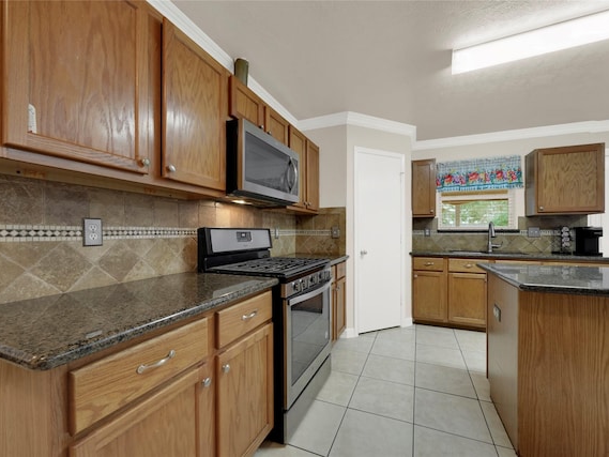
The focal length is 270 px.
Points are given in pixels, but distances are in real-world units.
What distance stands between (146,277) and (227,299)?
2.12ft

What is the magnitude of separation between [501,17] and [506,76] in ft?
2.59

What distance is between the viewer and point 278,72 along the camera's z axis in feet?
7.24

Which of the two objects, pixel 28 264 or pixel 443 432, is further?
pixel 443 432

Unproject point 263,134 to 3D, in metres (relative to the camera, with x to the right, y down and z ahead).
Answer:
(-0.26, -0.62, 1.79)

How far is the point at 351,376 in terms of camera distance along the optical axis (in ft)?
7.03

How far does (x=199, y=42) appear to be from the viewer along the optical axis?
5.92ft

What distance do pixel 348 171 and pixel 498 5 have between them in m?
1.72

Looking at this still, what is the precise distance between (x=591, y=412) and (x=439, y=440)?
71 cm

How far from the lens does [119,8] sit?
1.05m

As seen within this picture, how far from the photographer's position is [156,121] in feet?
3.94

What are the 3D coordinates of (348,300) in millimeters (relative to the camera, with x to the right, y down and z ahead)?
(494, 794, 2961)

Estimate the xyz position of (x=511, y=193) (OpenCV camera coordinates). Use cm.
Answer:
(275, -47, 347)

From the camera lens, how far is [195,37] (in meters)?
1.76

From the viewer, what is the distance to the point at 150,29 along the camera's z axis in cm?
118

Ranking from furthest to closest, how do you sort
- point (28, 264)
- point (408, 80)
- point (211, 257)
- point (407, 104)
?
point (407, 104), point (408, 80), point (211, 257), point (28, 264)

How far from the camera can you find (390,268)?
315 cm

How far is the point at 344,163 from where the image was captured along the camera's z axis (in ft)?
9.74

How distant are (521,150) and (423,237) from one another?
1641 millimetres

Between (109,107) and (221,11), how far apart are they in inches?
41.6

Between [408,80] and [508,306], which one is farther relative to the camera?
[408,80]

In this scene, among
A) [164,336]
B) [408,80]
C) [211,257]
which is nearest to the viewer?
[164,336]

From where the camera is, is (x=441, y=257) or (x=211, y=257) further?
(x=441, y=257)
